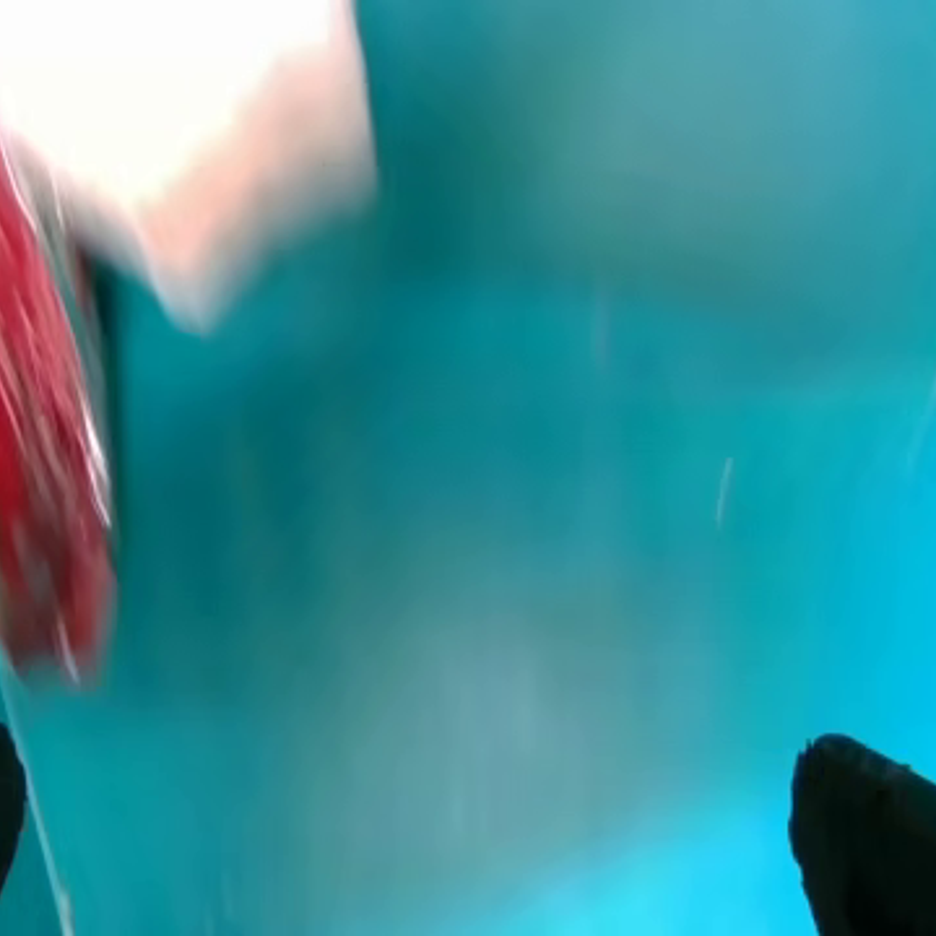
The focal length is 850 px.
(1) Follow the gripper's pointing line: does it get within 20 millimeters of the teal tray at (695, 456)?
Solution: no
(2) Would a 100 millimeters advance of the TCP along its approach vector fall short of the teal tray at (695, 456)?
Solution: no
